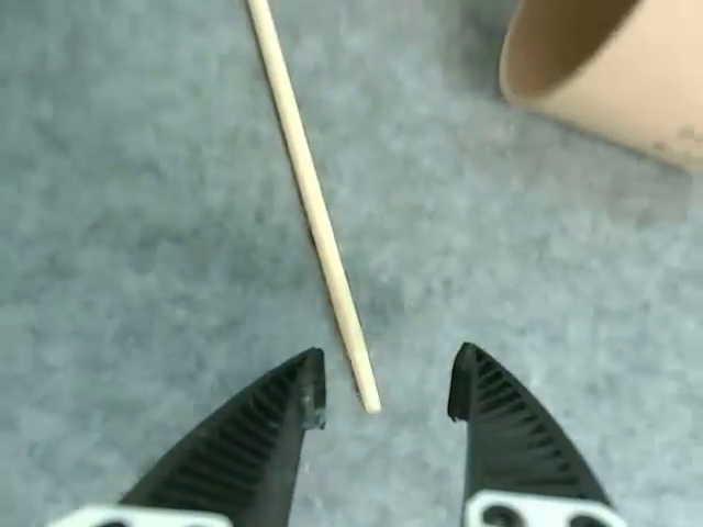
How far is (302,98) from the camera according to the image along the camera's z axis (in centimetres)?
18.7

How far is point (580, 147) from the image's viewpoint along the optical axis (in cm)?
21.0

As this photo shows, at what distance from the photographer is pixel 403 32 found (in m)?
0.201

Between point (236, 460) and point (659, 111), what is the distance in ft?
0.525

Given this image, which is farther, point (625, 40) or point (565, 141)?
point (565, 141)

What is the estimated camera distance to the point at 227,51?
0.185 meters

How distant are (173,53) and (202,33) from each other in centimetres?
1.3

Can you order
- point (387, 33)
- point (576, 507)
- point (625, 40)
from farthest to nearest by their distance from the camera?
point (387, 33)
point (625, 40)
point (576, 507)

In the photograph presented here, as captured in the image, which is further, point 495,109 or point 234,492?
point 495,109

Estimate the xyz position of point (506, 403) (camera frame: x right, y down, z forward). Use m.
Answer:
(0.030, 0.030, 0.105)

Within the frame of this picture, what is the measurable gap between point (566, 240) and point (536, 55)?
0.239 ft

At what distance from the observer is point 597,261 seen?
0.668ft

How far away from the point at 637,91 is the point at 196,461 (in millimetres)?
159

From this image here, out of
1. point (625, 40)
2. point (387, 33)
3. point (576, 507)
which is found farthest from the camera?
point (387, 33)

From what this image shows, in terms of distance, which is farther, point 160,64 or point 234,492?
point 160,64

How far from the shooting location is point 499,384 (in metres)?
0.112

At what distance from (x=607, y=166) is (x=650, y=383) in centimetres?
9.1

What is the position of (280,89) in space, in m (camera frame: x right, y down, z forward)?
(-0.032, -0.065, 0.184)

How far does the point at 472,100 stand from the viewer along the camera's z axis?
0.666 ft

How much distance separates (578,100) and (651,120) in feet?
0.082

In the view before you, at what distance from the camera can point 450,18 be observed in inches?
8.15

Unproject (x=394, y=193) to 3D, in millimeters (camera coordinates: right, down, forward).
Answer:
(11, -27, 190)

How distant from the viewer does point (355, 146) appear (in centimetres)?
18.9
